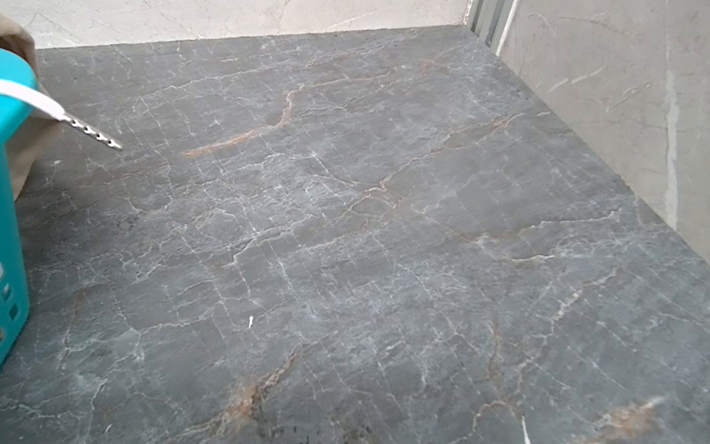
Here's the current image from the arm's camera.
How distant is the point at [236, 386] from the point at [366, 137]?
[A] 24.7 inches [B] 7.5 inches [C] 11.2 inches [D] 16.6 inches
B
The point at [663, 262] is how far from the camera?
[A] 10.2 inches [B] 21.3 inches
A
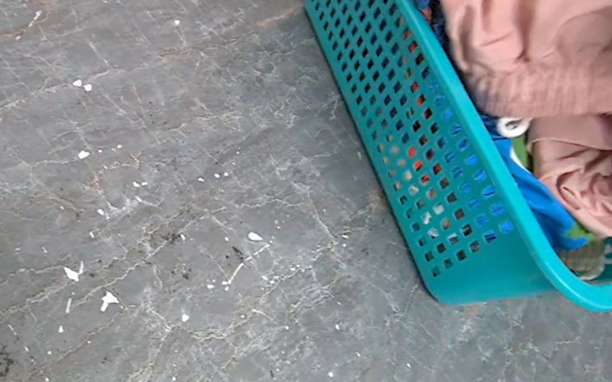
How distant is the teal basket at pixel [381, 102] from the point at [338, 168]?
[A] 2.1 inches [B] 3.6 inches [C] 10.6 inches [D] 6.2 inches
A
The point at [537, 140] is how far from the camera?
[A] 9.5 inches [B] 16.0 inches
B
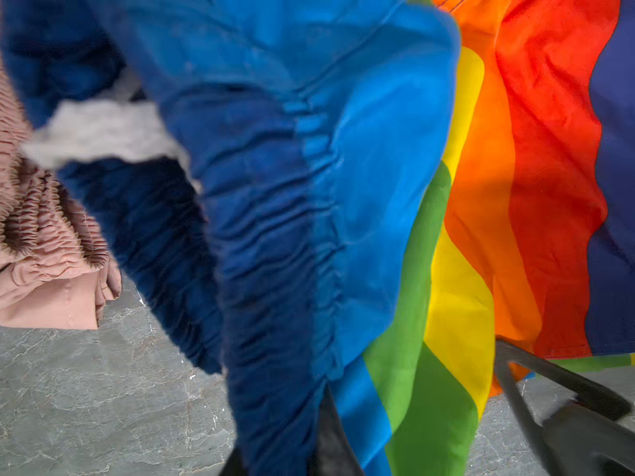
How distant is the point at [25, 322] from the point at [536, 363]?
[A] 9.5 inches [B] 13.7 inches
B
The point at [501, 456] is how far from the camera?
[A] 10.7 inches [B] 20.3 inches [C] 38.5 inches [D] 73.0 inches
A
